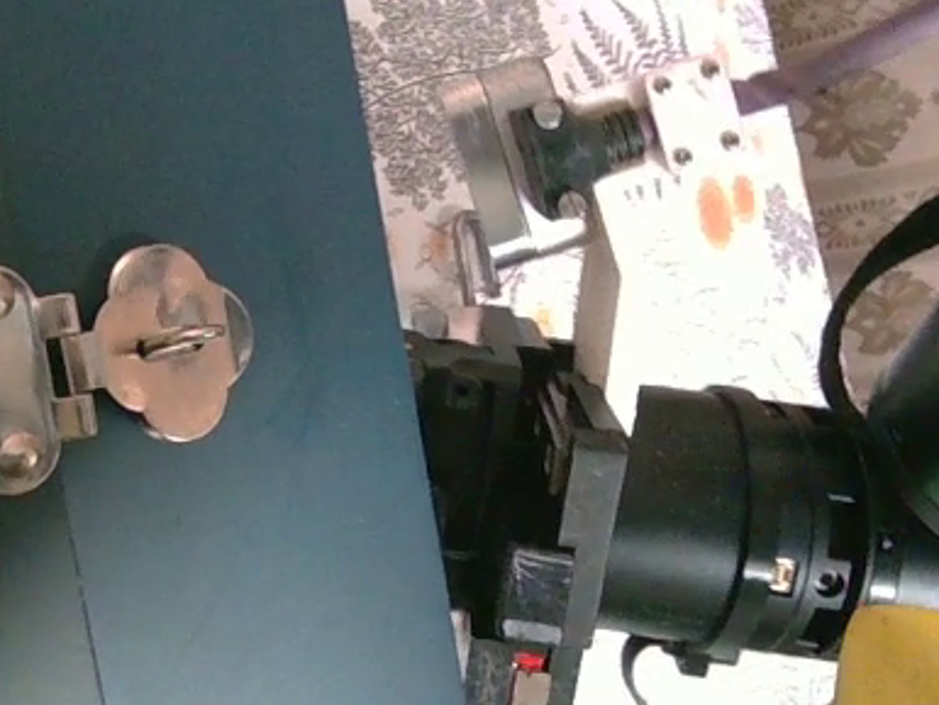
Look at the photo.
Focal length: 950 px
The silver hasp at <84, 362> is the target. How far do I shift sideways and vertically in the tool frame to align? Left: 3.0 centimetres / up: 2.3 centimetres.
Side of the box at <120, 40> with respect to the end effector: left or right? Left.
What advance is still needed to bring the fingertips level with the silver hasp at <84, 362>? Roughly 1.8 centimetres.
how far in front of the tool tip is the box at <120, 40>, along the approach Roughly 4.4 centimetres.
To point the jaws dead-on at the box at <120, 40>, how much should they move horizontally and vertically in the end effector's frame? Left: 2.8 centimetres / up: 5.2 centimetres.
